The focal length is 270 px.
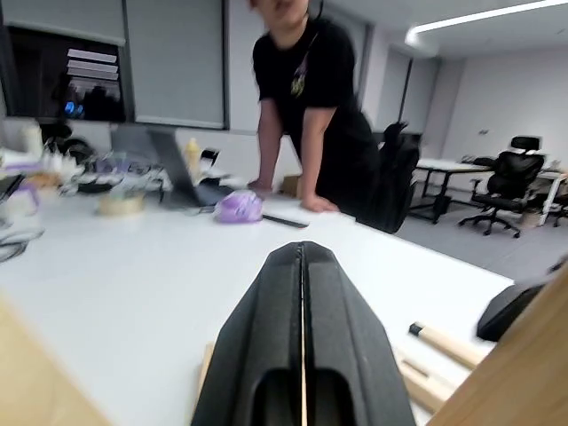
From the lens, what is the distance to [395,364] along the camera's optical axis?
2.18 inches

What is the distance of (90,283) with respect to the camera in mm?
430

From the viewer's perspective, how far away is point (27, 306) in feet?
1.20

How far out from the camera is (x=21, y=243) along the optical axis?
0.54 meters

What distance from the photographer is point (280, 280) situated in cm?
7.4

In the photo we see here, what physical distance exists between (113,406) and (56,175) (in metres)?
1.05

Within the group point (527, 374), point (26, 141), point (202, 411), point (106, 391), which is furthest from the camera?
point (26, 141)

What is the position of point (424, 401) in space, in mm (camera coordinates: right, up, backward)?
(130, -170, -270)

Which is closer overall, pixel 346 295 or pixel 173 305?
pixel 346 295

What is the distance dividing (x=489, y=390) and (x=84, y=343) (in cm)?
38.9

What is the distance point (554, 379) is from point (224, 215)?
0.71 m

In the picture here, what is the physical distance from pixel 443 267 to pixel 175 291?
1.743ft

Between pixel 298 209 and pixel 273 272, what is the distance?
864 mm

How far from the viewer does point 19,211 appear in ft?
2.22

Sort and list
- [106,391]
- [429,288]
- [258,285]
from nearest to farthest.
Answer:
[258,285]
[106,391]
[429,288]

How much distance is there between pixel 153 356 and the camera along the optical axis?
0.30m

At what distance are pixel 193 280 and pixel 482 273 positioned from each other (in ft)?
1.88

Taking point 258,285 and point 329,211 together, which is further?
point 329,211

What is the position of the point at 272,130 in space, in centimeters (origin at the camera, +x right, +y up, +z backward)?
(-8.5, 41.1, -108.9)

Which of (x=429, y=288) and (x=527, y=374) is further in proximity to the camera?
(x=429, y=288)

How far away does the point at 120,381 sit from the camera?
0.896 feet

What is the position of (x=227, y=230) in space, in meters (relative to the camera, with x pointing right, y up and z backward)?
(-0.173, 0.003, -0.702)

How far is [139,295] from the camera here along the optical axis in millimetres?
411
